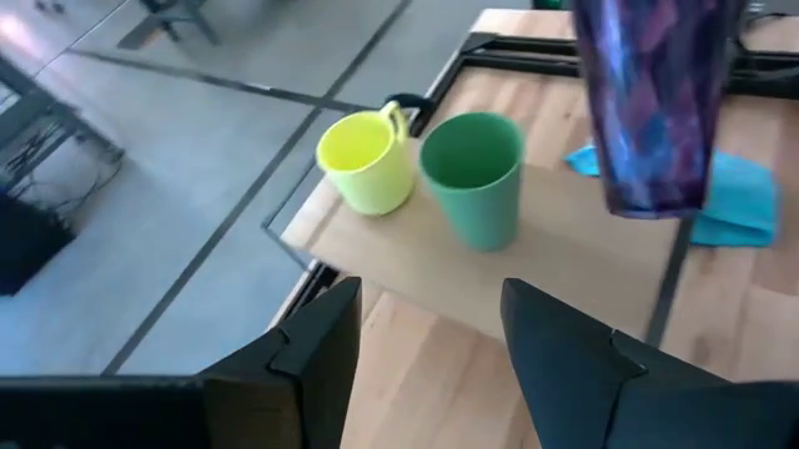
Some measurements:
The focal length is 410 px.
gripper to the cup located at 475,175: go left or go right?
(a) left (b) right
(b)
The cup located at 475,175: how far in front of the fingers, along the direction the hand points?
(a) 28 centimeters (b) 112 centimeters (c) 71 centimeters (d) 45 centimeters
(a)
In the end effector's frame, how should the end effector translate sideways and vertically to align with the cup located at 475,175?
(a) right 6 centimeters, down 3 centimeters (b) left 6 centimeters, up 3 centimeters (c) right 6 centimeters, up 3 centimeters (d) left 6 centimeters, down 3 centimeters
(a)
